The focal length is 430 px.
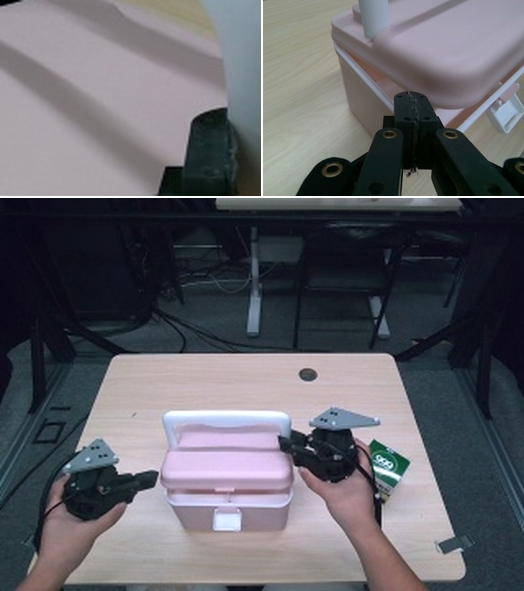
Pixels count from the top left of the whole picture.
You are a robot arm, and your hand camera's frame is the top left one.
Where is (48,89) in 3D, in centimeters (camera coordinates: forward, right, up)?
(19.5, -3.4, 0.4)

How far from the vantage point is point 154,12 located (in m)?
0.534

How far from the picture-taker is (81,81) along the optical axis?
0.197 m

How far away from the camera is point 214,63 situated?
19.1cm

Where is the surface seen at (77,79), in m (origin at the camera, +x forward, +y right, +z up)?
(0.198, -0.022, 0.008)

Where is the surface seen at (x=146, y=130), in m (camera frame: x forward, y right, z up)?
(0.163, 0.006, -0.012)

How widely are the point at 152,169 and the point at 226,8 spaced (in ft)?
0.224

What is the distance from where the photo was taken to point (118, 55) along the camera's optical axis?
0.691ft

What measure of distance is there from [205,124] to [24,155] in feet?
0.266

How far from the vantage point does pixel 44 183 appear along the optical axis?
137 millimetres

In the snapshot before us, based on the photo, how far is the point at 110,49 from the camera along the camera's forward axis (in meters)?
0.216

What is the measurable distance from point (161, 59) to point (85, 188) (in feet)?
0.290

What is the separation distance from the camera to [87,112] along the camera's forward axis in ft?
0.580

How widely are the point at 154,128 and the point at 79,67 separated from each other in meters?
0.059

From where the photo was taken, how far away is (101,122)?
0.561 ft

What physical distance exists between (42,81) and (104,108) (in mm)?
38

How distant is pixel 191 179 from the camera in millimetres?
74
